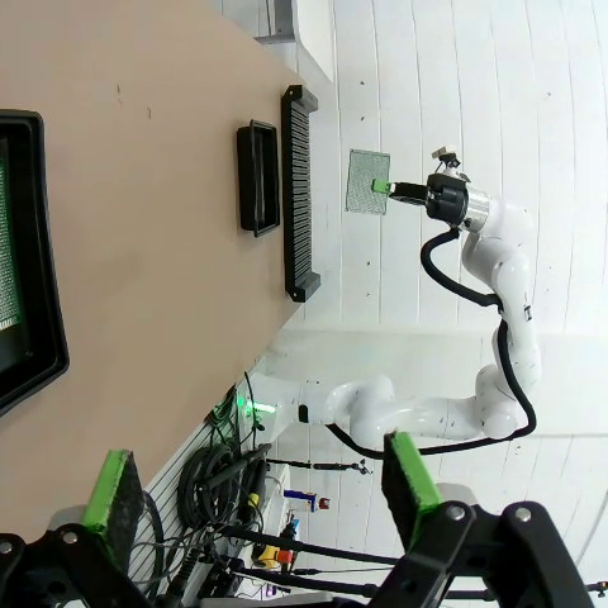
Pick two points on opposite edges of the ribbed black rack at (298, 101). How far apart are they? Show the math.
True size ≈ 48.4 cm
Opposite edges: (298, 85), (302, 301)
Size in the image = √((302 − 298)² + (301 − 85)²) = 216 px
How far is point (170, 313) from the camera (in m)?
0.53
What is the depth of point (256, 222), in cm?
73.3
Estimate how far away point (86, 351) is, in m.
0.38
